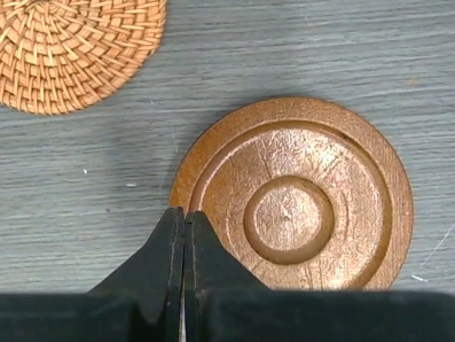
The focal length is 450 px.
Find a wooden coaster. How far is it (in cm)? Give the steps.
Position in the image: (300, 186)
Edges: (220, 121), (398, 272)
Size in pixels = sqrt((398 - 220)^2 + (272 - 121)^2) = 233 px
True size ≈ 10.6 cm
Distance = focal length * true size / size in pixels = 450 * 10.6 / 233 = 20.5 cm
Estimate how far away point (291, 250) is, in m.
0.204
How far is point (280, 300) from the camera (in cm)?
3.4
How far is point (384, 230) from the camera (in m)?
0.200
